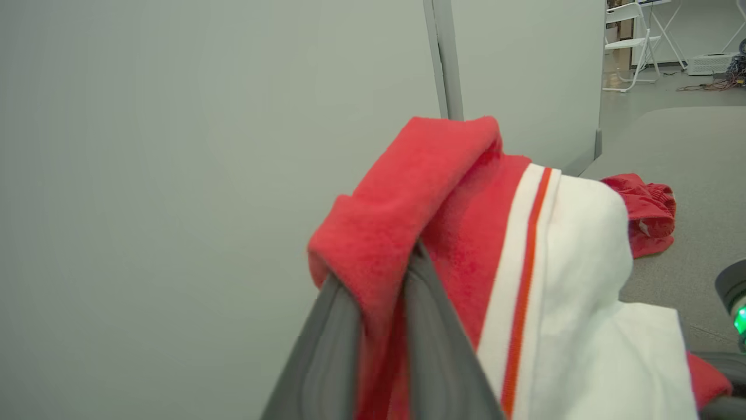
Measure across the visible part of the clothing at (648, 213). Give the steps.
True span ≈ 13.6 cm
Edge pixels: (631, 173), (664, 250)
Span in the image = sqrt((664 - 631)^2 + (250 - 173)^2) = 84 px
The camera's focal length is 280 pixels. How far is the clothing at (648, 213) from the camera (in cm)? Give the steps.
Distance = focal length * true span / span in the image = 280 * 13.6 / 84 = 45.3 cm
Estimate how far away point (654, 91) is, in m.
2.426
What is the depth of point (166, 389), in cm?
44.9
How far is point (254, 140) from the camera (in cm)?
45.1
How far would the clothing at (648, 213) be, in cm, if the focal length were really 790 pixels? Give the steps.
Distance = focal length * true span / span in the image = 790 * 13.6 / 84 = 127.9 cm
